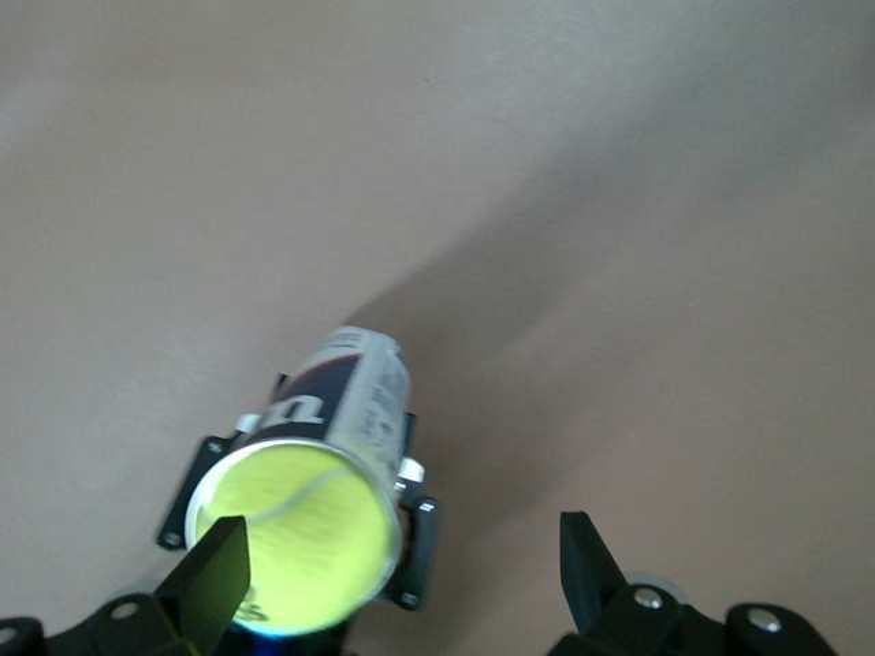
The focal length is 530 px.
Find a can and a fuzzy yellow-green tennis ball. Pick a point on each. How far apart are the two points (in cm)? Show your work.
Can: at (308, 477), depth ~ 18.6 cm
Fuzzy yellow-green tennis ball: at (320, 525), depth ~ 18.6 cm
Offset across the image ~ 1.8 cm
Depth offset = 18.6 - 18.6 = 0.0 cm
Total distance = sqrt(offset across the image**2 + depth offset**2) = sqrt(1.8**2 + 0.0**2) = 1.8 cm
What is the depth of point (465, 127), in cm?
35.8
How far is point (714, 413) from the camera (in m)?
0.405
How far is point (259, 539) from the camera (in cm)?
18.5
